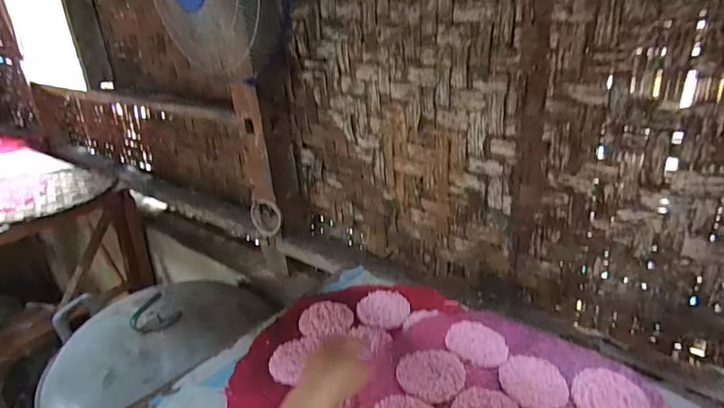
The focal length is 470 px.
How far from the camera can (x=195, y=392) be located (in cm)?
58.9

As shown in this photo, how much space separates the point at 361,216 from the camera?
1.067 m

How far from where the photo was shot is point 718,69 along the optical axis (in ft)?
1.858

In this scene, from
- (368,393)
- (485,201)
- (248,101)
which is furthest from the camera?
(248,101)

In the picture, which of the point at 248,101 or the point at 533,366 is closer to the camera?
the point at 533,366

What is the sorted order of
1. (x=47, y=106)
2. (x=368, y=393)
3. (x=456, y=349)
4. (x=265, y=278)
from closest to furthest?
(x=368, y=393) → (x=456, y=349) → (x=265, y=278) → (x=47, y=106)

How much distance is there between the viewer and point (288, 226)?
1.180m

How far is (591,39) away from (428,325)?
0.454m

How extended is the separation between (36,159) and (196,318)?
1.235m

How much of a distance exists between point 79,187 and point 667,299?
1.513 m

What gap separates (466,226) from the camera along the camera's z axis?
34.79 inches

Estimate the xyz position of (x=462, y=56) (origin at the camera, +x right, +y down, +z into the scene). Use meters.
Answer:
(0.164, -0.242, 0.765)

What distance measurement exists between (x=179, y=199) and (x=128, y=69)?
435 mm

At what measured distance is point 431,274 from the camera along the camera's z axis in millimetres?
988

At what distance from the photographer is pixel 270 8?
3.099ft

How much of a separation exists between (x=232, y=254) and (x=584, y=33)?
1.024m

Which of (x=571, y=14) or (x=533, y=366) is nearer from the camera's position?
(x=533, y=366)

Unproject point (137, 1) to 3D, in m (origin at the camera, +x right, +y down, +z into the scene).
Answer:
(-0.649, -0.584, 1.351)

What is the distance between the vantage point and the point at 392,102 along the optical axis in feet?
2.910

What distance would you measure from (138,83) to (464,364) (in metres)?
1.340

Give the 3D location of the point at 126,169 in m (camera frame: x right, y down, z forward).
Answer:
(-0.850, -0.124, 1.686)

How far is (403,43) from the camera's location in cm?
82.4
